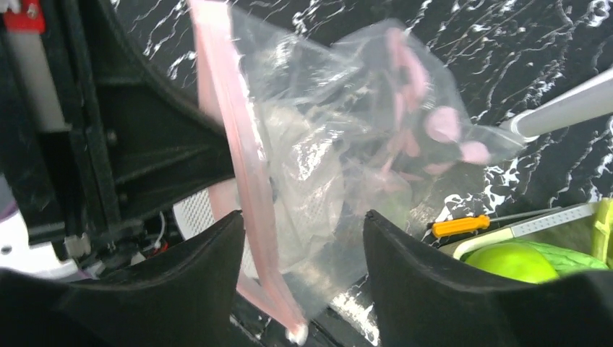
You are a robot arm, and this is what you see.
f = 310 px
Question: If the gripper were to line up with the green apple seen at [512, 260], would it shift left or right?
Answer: Right

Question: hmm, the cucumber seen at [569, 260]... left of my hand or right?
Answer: Right

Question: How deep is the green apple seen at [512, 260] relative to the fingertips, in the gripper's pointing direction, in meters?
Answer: 0.035 meters

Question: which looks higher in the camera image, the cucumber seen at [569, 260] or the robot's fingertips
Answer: The robot's fingertips

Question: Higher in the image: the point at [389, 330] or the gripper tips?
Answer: The gripper tips

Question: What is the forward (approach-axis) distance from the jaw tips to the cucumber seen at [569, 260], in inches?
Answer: 1.9 inches

